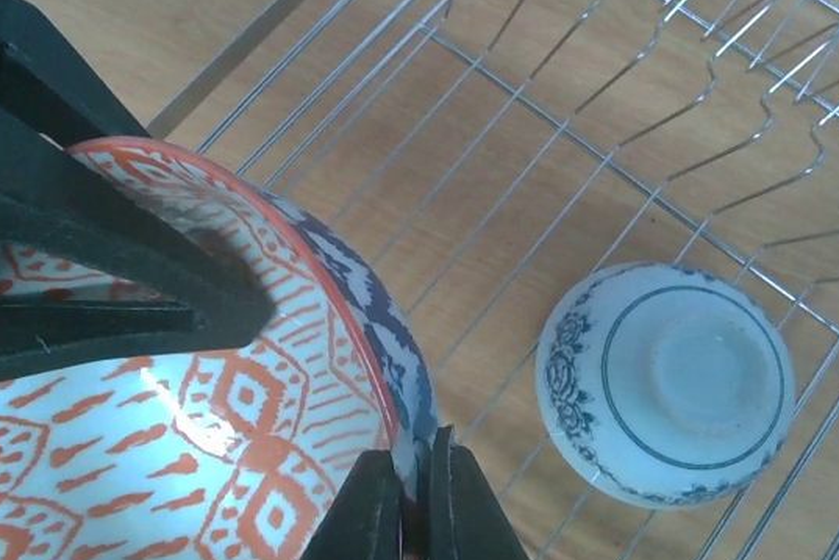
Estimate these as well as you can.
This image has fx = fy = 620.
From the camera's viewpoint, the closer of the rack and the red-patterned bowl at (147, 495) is the red-patterned bowl.
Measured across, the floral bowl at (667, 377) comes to 108 millimeters.
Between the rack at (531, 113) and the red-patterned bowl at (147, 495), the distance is 296 millimeters.
